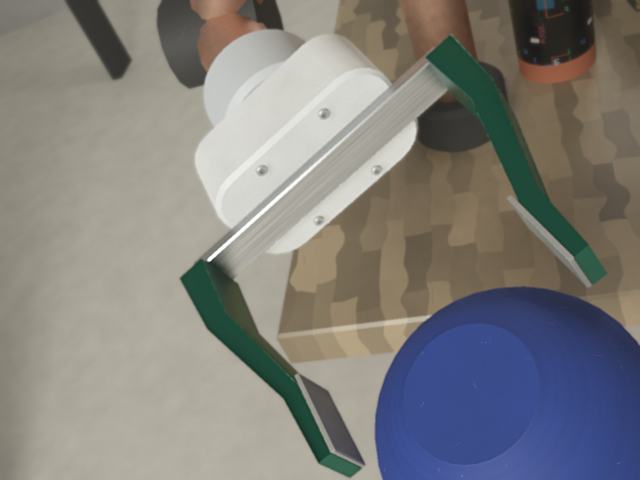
Measured from the camera, the point at [199, 406] sits behind the point at [468, 297] by 1058 mm.
The distance from the point at [165, 412] to the bowl @ [512, 393] is 1190 mm.
Of the bowl @ [512, 393] and the point at [165, 412], the one with the larger depth is the point at [165, 412].
The point at [199, 406] and the point at [468, 297] sit about 1125 mm from each other.
Judging by eye, the point at [118, 373] is 1414 mm from the camera.
